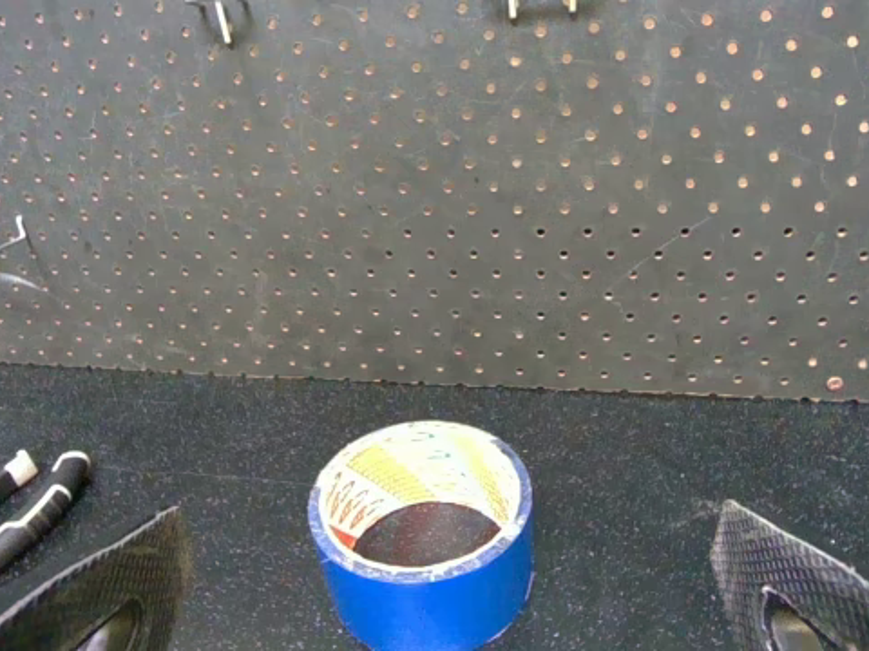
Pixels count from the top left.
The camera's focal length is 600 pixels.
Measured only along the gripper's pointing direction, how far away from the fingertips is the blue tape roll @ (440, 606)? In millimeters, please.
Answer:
67 millimeters.
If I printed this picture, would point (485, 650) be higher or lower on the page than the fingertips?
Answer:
Lower.
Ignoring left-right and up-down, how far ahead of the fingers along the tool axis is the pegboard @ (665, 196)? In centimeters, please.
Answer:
23.6 centimeters.
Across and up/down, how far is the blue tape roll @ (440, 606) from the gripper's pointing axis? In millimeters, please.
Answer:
5 millimeters to the left, then 114 millimeters down.
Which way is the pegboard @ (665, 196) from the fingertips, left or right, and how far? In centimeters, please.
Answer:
10.8 centimeters to the right.
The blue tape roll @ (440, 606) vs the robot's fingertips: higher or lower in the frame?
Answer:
Lower.
